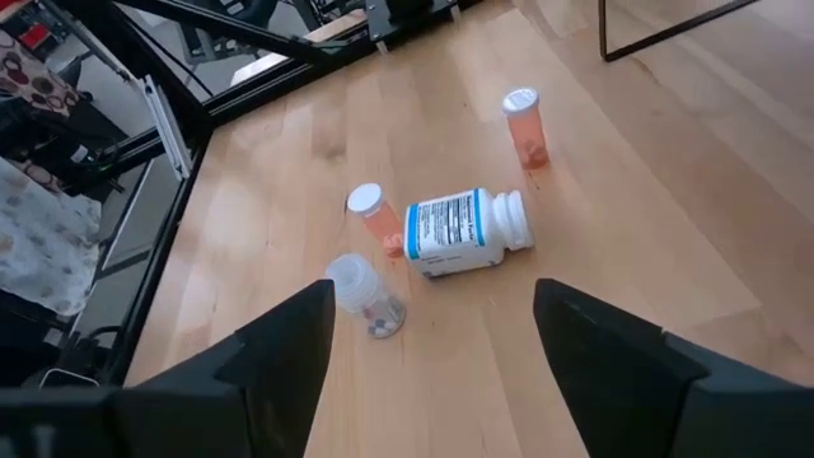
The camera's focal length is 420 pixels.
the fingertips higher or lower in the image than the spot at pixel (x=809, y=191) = Lower
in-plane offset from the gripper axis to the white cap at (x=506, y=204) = Right by 0.056 meters, then down by 0.024 meters
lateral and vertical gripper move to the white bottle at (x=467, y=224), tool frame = Right by 0.030 meters, then down by 0.037 meters
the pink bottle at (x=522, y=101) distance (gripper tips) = 0.224 meters
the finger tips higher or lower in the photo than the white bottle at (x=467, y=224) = Lower
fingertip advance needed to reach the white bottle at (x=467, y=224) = 0.159 meters
